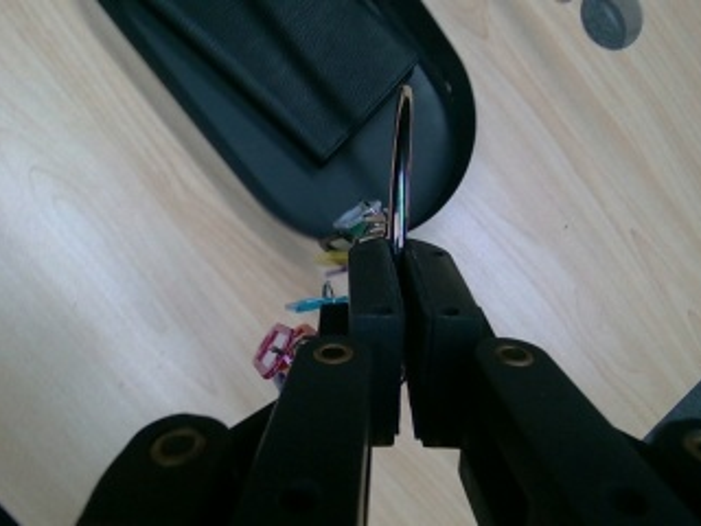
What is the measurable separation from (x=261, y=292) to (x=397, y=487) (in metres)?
0.158

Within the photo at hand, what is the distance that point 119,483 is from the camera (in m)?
0.052

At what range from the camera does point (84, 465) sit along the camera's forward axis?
28.8 centimetres

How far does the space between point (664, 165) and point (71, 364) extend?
428 millimetres

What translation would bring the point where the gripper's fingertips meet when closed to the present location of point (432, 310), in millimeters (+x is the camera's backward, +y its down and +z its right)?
(30, 2, 4)

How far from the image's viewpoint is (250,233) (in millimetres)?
304

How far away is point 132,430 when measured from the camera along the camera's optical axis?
0.960ft

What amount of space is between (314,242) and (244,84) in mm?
105

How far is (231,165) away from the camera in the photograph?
11.88 inches

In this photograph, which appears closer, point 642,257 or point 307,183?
point 307,183

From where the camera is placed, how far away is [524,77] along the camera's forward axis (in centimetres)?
33.3

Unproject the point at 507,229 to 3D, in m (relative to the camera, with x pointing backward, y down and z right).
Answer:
(-0.330, -0.024, 0.109)

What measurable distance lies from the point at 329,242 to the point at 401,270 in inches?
7.75

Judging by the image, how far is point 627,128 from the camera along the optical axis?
34.4 cm

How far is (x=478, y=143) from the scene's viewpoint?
0.327m

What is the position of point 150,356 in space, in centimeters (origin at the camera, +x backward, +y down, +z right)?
(-29.4, 5.7, -12.3)

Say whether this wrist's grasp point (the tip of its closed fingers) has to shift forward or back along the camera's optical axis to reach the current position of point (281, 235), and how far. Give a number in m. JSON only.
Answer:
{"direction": "forward", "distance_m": 0.195}

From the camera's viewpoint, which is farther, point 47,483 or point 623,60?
point 623,60

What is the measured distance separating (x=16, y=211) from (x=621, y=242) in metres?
0.401

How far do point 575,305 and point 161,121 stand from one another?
1.001ft

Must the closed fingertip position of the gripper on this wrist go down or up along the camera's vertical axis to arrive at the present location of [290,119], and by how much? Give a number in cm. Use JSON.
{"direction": "up", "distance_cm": 9.4}

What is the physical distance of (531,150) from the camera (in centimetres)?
33.3

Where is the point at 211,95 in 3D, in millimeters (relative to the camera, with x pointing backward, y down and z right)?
(-298, -105, -87)

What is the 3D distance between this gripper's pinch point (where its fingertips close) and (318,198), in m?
0.205

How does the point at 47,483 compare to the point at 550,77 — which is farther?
the point at 550,77
